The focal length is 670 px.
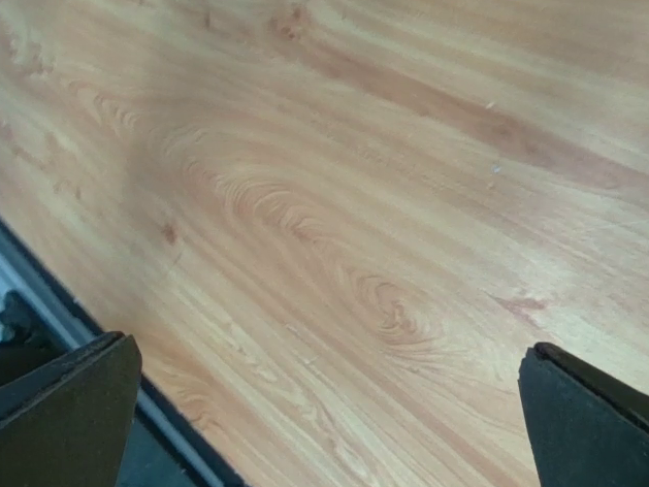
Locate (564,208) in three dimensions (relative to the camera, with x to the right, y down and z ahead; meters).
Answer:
(0.096, -0.014, 0.267)

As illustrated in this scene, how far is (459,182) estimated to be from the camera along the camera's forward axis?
0.30m

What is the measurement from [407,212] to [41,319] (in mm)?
425

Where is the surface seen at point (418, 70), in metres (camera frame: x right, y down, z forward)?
(0.043, -0.079, 0.311)

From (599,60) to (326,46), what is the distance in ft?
0.47

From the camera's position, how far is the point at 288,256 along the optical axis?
1.248ft

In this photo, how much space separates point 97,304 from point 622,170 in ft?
1.39

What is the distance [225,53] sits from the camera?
0.41 m

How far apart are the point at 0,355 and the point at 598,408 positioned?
1.837ft

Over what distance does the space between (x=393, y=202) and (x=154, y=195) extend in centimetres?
21.1

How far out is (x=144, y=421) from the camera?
0.51m

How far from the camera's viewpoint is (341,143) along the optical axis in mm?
346

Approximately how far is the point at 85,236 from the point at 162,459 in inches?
7.56

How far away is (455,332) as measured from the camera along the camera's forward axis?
0.31m

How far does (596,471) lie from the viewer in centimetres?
10.4

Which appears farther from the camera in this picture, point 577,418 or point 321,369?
point 321,369

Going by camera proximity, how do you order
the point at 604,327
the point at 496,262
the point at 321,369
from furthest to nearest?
the point at 321,369, the point at 496,262, the point at 604,327

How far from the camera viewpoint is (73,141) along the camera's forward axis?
0.55m

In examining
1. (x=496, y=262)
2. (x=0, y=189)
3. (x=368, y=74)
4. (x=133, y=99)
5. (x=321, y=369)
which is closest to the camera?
(x=496, y=262)

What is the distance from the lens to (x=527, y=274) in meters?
0.28

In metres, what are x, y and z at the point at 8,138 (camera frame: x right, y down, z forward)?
(-0.299, -0.099, 0.634)

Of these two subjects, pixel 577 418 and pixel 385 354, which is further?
pixel 385 354

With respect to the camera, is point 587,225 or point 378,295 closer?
point 587,225
